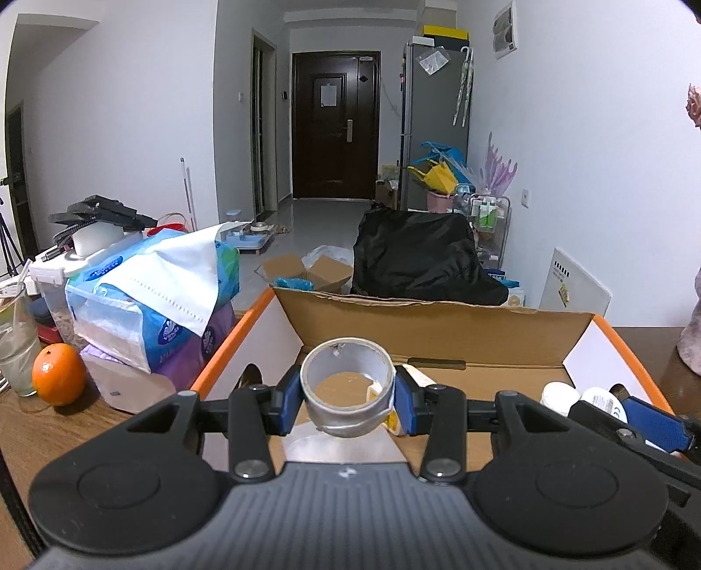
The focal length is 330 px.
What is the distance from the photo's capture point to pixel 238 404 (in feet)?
0.297

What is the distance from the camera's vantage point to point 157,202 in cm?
228.1

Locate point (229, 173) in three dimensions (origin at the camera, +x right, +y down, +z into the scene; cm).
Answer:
(-99.2, -98.3, 247.5)

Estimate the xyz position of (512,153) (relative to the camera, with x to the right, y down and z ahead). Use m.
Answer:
(0.911, -0.772, 1.549)

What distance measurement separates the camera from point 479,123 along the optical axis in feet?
6.821

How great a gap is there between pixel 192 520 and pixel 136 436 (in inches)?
1.28

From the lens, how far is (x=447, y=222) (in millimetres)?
1266

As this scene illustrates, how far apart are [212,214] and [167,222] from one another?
0.433 m

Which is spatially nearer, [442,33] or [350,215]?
[442,33]

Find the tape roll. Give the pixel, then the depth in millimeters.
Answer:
(348, 386), 276 millimeters

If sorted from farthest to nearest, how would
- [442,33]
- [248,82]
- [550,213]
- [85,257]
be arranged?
[248,82] > [442,33] > [550,213] > [85,257]

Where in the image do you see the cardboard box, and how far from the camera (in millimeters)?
[438,318], 285 millimeters

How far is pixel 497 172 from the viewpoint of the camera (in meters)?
1.779

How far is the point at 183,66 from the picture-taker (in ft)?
5.876

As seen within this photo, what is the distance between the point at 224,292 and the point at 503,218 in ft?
5.587

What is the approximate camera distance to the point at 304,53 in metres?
3.458

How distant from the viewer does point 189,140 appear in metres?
2.068

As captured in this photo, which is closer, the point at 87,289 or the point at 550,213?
the point at 87,289

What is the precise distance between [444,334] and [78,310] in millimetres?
315
